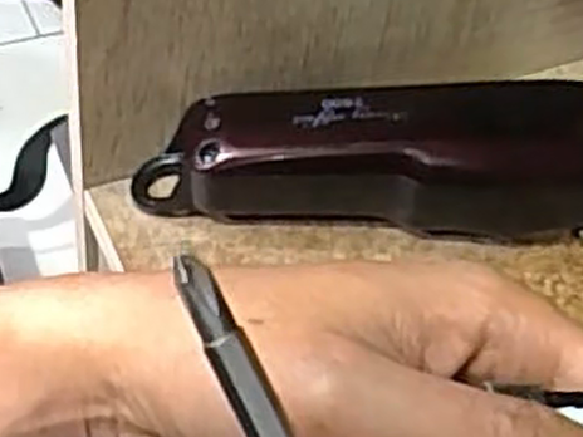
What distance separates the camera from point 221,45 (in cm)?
32.3

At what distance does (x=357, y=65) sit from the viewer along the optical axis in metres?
0.360

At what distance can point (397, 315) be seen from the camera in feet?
0.748

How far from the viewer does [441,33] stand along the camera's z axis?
36.9 centimetres

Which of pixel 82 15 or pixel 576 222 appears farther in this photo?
pixel 576 222

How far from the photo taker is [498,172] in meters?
0.322

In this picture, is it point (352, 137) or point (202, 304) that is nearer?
point (202, 304)

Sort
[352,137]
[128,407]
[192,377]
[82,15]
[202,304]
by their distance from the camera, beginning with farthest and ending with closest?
[352,137] > [82,15] > [128,407] > [192,377] > [202,304]

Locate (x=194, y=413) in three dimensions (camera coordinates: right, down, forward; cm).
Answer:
(-2.1, 4.2, 21.9)

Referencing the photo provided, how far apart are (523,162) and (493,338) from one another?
0.102 metres

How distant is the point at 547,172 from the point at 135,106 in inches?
5.19

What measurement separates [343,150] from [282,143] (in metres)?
0.019

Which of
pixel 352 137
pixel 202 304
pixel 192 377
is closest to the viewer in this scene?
pixel 202 304

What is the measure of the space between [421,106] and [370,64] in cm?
4.3

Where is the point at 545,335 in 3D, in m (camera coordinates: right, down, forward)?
(0.057, 0.027, 0.235)

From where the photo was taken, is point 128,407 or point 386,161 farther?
point 386,161

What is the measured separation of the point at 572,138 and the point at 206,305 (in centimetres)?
20.5

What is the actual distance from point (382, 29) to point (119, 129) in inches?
3.87

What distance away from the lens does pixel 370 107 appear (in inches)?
12.71

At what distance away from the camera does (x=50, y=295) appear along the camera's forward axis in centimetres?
25.5

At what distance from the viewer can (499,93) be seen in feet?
1.092

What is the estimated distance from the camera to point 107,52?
301 mm

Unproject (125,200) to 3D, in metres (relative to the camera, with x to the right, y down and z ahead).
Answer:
(-0.057, -0.006, 0.340)
